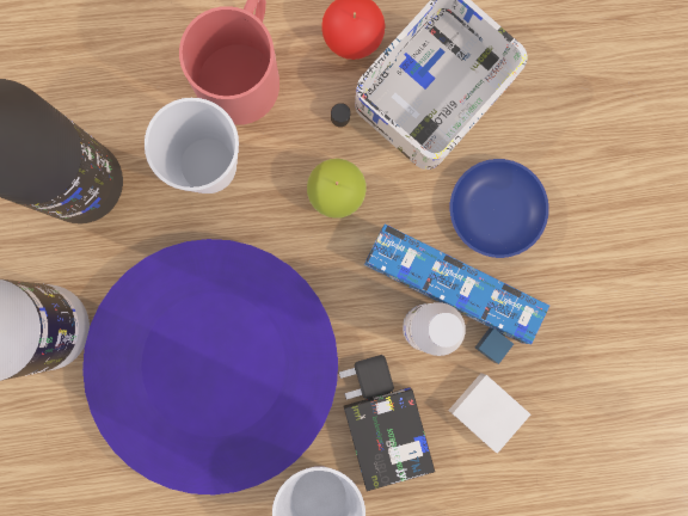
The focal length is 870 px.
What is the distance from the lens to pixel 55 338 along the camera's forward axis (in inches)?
30.65

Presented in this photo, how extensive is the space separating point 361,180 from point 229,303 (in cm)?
18.5

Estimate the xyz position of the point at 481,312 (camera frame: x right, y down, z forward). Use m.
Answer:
(0.136, 0.054, 0.857)

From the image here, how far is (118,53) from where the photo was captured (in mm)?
909

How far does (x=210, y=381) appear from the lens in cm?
88.4

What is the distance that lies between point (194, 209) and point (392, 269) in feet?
0.710

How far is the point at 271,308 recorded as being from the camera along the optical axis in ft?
2.914

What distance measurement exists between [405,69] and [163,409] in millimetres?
431

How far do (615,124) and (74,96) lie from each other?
56.8cm

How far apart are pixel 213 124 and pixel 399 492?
415 millimetres

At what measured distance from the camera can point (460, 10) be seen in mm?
881

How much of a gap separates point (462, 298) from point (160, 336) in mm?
309

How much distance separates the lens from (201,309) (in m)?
0.889

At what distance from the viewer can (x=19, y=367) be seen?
71.9 cm

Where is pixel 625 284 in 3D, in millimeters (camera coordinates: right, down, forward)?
(294, 28, 906)

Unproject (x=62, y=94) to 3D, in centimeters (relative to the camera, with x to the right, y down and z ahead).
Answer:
(-29.3, -17.0, 90.4)

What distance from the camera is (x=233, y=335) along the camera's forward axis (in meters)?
0.888

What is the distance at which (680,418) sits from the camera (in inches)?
35.36
